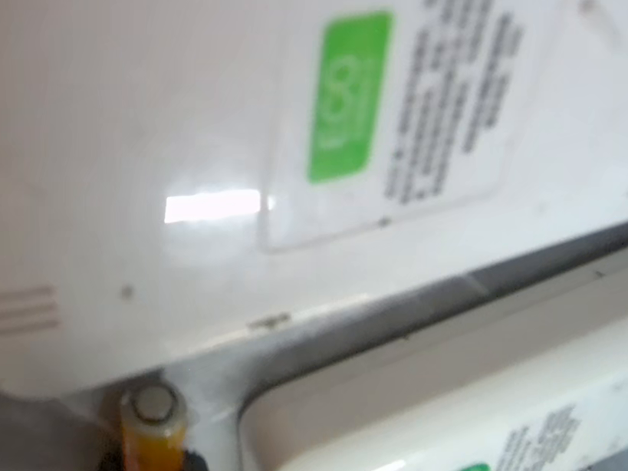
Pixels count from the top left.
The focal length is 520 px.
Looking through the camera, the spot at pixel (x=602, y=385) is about 119 mm away.
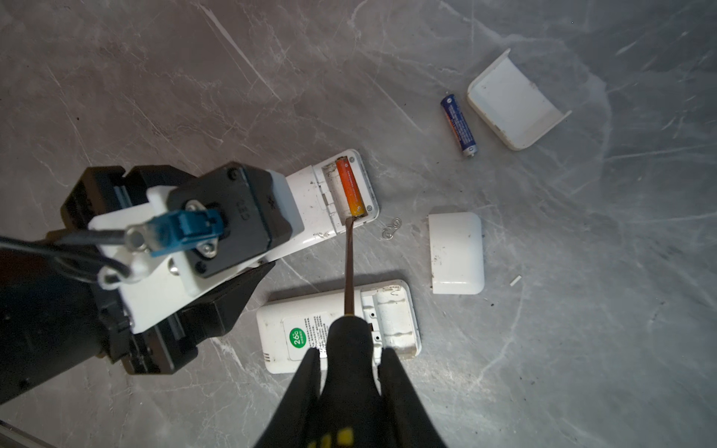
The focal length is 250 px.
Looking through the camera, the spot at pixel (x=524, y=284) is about 172 mm away.
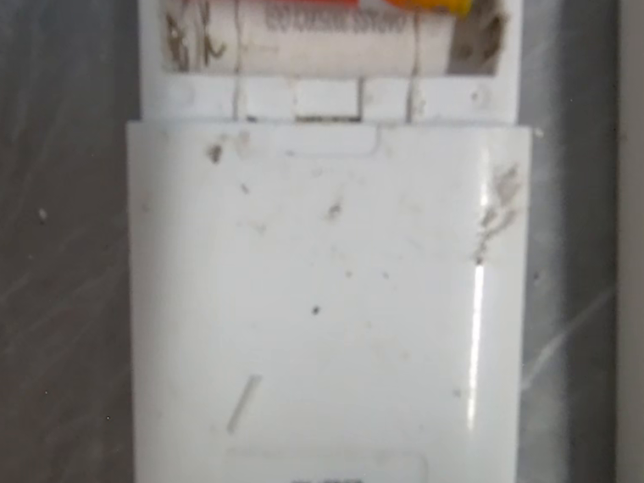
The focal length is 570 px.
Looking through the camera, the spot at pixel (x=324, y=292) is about 77 mm away.
